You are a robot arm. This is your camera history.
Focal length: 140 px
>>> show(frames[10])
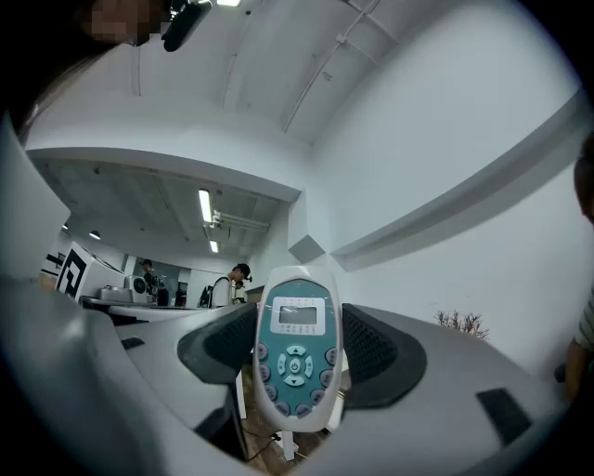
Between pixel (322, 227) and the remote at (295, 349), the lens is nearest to the remote at (295, 349).
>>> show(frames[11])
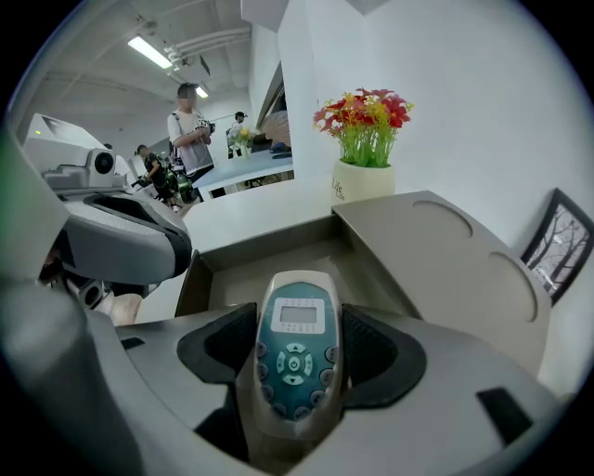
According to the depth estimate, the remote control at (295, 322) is 78 mm from the camera.
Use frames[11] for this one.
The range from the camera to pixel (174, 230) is 61 mm.
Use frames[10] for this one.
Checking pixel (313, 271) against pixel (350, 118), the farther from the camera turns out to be pixel (350, 118).
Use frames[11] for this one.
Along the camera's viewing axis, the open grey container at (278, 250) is 164 mm out.
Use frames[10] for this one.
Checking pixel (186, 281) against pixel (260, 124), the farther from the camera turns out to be pixel (186, 281).
